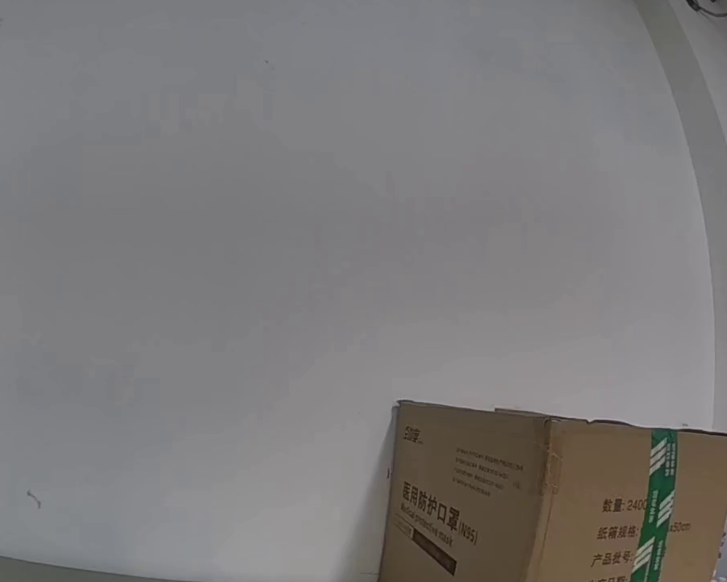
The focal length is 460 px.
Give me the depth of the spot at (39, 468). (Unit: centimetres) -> 87.9cm
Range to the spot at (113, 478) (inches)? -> 36.7in
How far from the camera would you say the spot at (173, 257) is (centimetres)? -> 109.4cm
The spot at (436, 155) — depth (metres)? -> 1.361m
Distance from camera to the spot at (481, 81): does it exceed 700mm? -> yes
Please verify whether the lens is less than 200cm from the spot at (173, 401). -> yes
